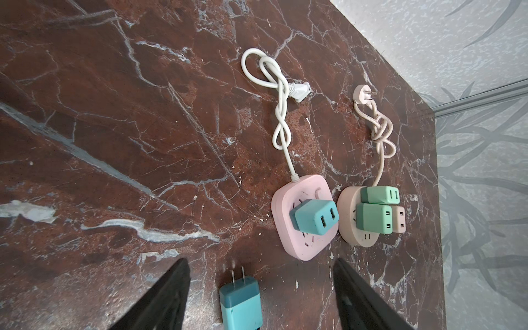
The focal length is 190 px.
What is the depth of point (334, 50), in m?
0.392
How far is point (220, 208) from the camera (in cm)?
22.7
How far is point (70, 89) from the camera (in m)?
0.168
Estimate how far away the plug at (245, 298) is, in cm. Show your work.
Real span ≈ 4.4 cm
Edges: (220, 301), (259, 297)
Apparent span = √((259 - 220)² + (301 - 297)²) = 39 px
Distance = focal length · real span / apparent span = 190 · 4.4 / 39 = 21.4 cm
